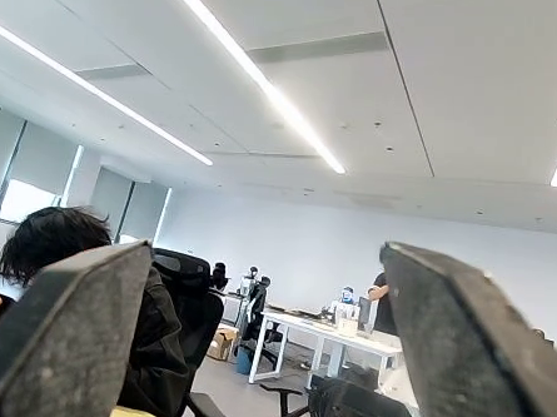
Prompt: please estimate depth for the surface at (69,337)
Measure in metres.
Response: roughly 0.060 metres

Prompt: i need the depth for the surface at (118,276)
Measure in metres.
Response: roughly 0.076 metres

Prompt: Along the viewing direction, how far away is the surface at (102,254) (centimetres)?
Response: roughly 7.4 centimetres

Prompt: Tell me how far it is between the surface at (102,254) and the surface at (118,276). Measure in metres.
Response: roughly 0.005 metres

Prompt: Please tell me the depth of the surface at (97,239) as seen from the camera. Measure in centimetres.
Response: roughly 90.5 centimetres

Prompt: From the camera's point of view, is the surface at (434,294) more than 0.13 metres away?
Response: no

